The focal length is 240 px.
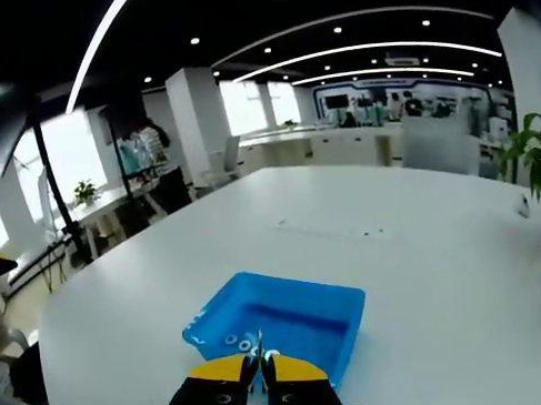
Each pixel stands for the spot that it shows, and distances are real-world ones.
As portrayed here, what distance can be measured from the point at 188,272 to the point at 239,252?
0.109 meters

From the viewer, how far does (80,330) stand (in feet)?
0.917

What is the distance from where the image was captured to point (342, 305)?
0.769ft

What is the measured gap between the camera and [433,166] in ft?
3.861

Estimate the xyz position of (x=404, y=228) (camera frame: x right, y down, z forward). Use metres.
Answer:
(0.272, 0.041, 0.419)

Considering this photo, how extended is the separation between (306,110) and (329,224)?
6.106 metres

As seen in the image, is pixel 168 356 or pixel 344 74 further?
pixel 344 74

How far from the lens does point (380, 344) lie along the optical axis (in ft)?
0.662

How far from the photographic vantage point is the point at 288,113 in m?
5.902

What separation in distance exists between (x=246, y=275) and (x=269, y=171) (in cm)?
86.4

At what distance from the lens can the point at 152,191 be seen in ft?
6.697

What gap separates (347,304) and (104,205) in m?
2.060

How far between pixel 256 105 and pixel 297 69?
140.9 cm

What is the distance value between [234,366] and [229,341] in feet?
0.644

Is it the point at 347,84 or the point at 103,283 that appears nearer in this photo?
the point at 103,283

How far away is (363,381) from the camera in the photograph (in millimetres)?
165

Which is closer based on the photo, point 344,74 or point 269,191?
point 269,191

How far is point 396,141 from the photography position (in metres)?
3.607

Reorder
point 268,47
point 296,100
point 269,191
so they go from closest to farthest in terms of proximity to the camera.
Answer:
point 269,191 < point 268,47 < point 296,100

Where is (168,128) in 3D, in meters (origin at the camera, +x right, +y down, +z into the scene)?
(-1.968, -1.540, 4.192)

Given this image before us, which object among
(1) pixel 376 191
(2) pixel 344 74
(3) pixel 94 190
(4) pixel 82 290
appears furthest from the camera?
(2) pixel 344 74

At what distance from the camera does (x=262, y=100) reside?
18.292ft

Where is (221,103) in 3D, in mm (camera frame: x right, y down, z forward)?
(-823, -1774, 3843)
